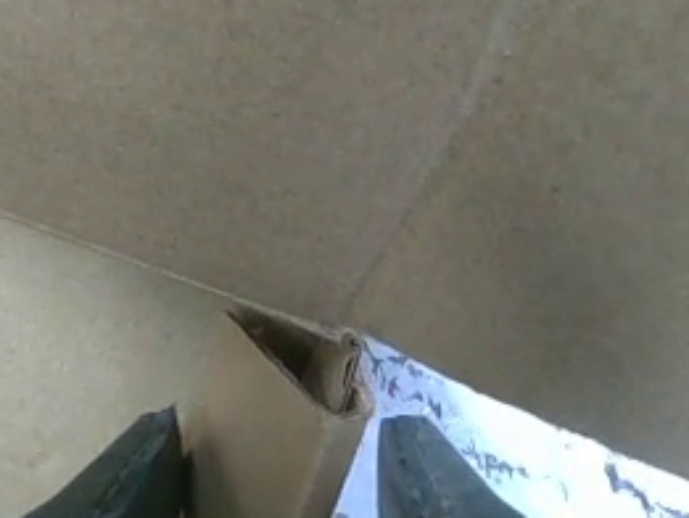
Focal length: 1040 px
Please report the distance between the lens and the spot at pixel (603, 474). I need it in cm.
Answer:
17.7 centimetres.
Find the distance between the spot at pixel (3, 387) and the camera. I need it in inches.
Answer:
6.4 inches.
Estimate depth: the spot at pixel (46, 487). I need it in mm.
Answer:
164 millimetres.
